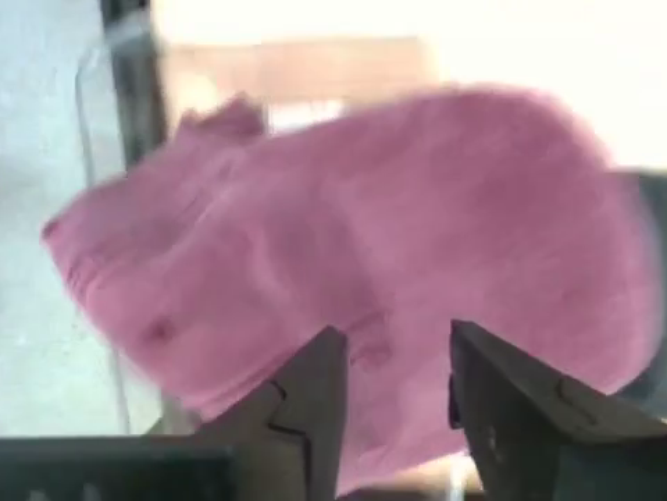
Quick one: the point at (359, 265) or the point at (470, 404), which is farther out from the camera? Reply in plain English.

The point at (359, 265) is further.

How far does the point at (328, 448) lie from the point of view of this shot? Reply in plain English.

I'd estimate 3.0 inches.

Tell me which of the point at (439, 331) and the point at (225, 86) sits nearer to the lens. Reply in plain English.

The point at (439, 331) sits closer.

From the point at (225, 86), how far is the point at (470, 404)? Reply in plain English.

approx 9.5 inches

Tell me the distance between the camera and the point at (136, 109). Reply in plain English.

The point at (136, 109) sits about 10.9 inches away.

the depth at the point at (216, 70)? Reply in plain English.

Estimated at 10.6 inches.

